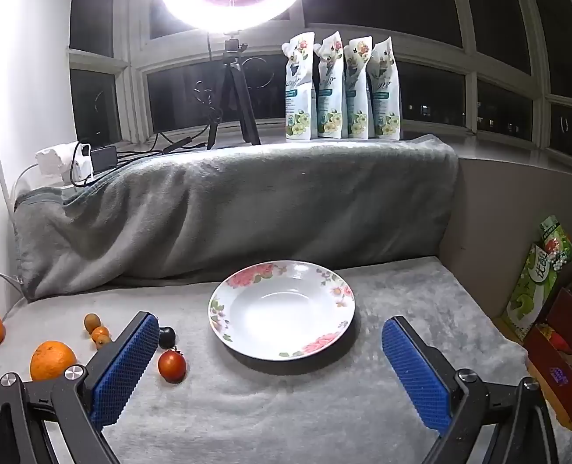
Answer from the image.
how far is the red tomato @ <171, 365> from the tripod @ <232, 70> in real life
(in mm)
~450 millimeters

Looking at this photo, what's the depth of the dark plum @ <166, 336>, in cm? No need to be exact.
I'd estimate 29 centimeters.

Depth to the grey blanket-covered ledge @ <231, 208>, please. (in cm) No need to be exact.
37 centimeters, roughly.

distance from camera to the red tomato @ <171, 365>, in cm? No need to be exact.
Roughly 24 centimeters.

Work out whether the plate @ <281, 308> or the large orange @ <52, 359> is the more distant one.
Farther: the plate

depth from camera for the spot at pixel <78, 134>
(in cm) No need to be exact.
68 centimeters or so.

